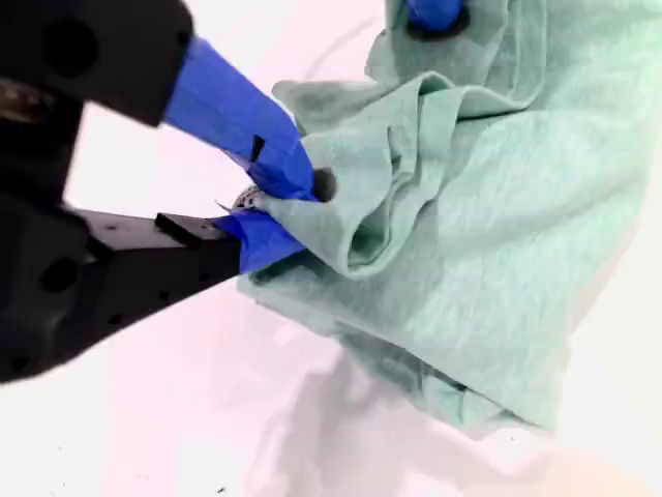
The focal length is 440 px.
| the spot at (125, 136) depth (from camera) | 0.28 metres |
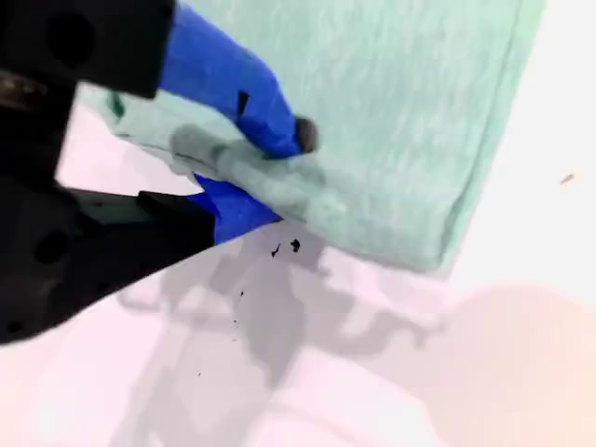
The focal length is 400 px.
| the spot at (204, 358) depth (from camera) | 0.15 metres |
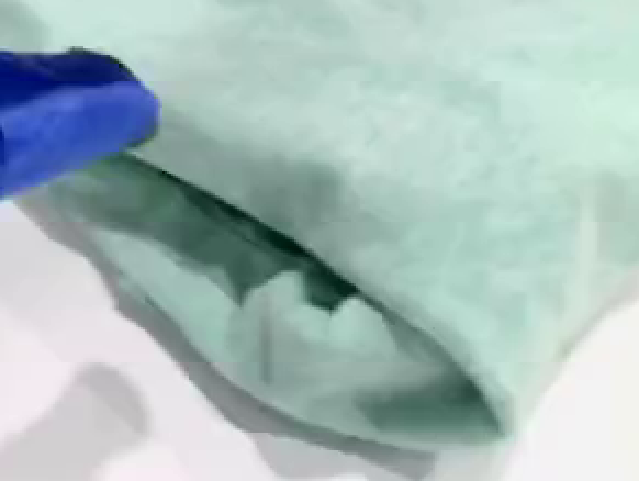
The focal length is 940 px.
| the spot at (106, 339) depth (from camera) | 0.16 metres |
